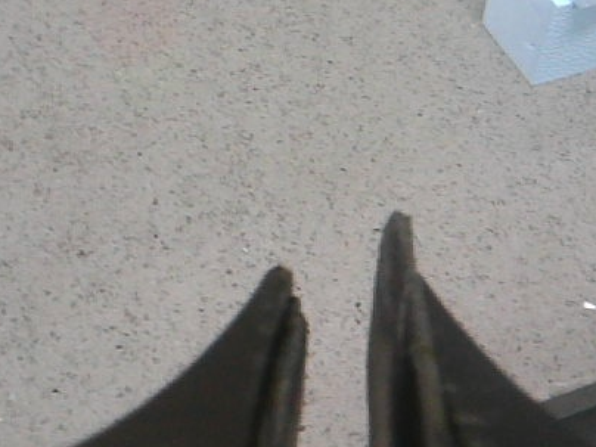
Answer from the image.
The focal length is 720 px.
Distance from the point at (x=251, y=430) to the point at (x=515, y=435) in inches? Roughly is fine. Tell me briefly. approx 1 inch
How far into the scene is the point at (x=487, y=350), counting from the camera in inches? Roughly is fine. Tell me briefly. Around 12 inches.
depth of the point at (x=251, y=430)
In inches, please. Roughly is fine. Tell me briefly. About 3 inches from the camera.
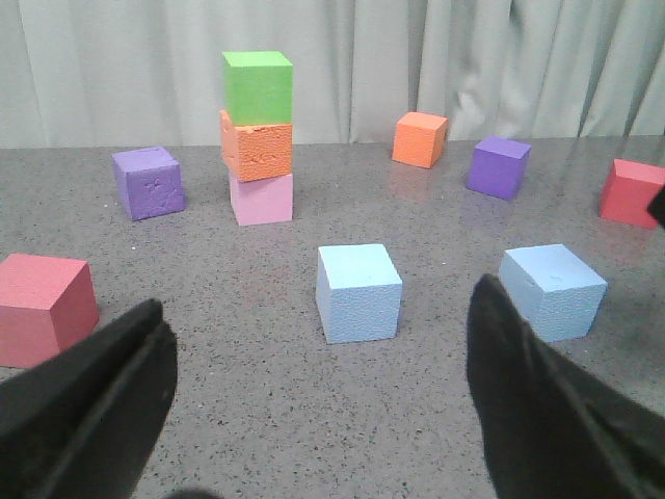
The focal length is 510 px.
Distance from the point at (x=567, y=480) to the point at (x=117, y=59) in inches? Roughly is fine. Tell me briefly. approx 29 inches
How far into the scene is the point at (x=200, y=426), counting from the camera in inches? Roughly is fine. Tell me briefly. Around 14 inches.
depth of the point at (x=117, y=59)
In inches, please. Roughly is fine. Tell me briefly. About 27 inches from the camera.
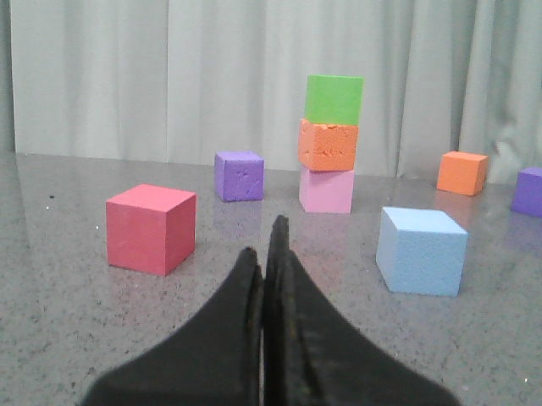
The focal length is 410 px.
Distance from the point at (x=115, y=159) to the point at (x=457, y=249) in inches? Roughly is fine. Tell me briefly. approx 26 inches
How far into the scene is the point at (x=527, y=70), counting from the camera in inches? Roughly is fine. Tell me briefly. Around 29 inches.
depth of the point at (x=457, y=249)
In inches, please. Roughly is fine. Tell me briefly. About 14 inches from the camera.
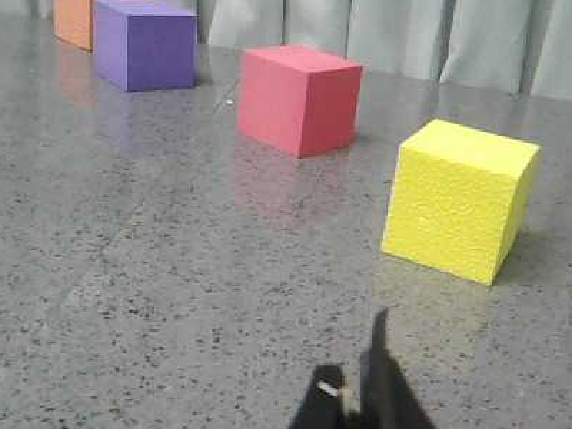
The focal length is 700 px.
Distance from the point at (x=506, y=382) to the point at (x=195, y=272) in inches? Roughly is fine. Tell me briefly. approx 6 inches
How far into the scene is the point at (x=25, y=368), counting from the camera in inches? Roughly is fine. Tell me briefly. Around 10 inches.
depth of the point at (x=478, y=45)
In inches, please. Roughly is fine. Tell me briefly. About 29 inches from the camera.
